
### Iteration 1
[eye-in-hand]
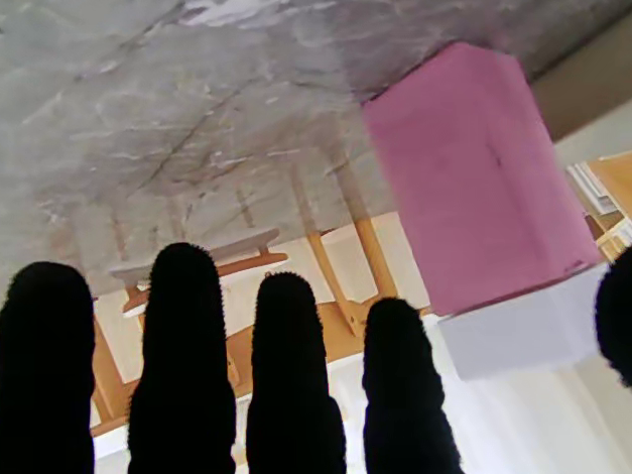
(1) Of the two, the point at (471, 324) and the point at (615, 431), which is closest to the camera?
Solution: the point at (471, 324)
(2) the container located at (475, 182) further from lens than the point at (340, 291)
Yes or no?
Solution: no

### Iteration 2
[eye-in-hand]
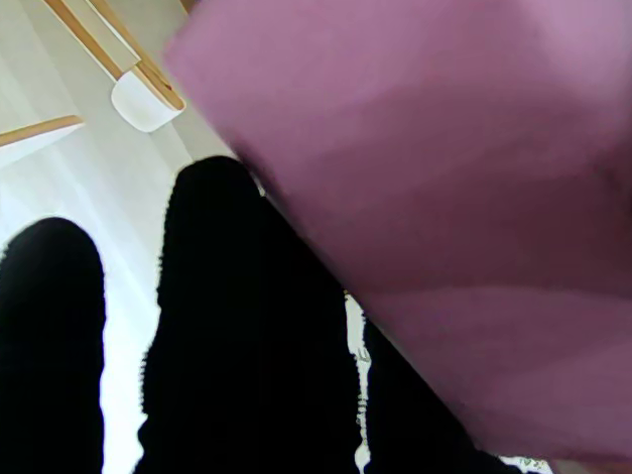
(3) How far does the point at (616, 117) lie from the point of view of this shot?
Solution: 0.065 metres
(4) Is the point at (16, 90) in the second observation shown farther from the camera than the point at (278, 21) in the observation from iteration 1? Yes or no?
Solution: yes
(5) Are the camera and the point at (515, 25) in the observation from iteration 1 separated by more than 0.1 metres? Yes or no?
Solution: yes
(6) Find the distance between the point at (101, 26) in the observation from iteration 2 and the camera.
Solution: 0.439 metres
